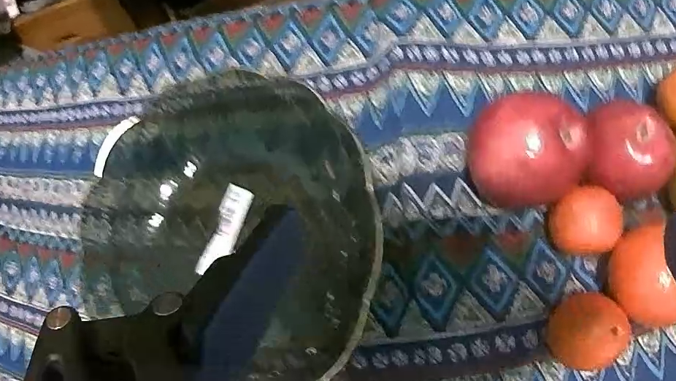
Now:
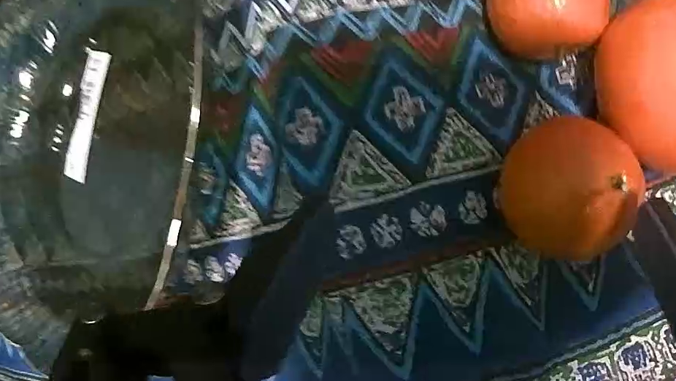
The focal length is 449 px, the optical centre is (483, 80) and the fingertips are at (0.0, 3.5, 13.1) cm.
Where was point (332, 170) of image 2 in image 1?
[449, 311]
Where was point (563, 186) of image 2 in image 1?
[583, 331]
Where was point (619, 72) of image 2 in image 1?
[623, 270]
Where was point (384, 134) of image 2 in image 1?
[481, 293]
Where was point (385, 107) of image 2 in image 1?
[483, 277]
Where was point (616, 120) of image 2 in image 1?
[618, 295]
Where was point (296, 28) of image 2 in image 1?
[430, 222]
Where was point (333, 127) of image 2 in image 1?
[452, 286]
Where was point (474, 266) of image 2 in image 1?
[526, 371]
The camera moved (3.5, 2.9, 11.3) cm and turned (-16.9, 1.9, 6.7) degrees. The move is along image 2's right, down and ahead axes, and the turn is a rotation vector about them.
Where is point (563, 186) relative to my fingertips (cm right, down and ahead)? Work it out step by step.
In image 1: (583, 331)
Lens distortion: too large to triangulate
Depth ≈ 12.3 cm
Right of the camera = (x - centre x) × depth / focal length = (563 - 483) × 12.3 / 449 = 2.2 cm
Down from the camera = (y - centre y) × depth / focal length = (186 - 80) × 12.3 / 449 = 2.9 cm
From the fingertips = (right, down, depth) - fingertips = (2.2, 2.9, 12.3) - (0.0, 3.5, 13.1) = (2.2, -0.6, -0.8) cm
Is that point where the fingertips would close? maybe
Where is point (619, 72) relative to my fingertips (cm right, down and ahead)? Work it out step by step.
In image 1: (623, 270)
Lens distortion: too large to triangulate
Depth ≈ 13.9 cm
Right of the camera ≈ 4.4 cm
Down from the camera ≈ -0.2 cm
From the fingertips = (right, down, depth) - fingertips = (4.4, -0.2, 13.9) - (0.0, 3.5, 13.1) = (4.4, -3.7, 0.8) cm
Is that point where the fingertips would close? no
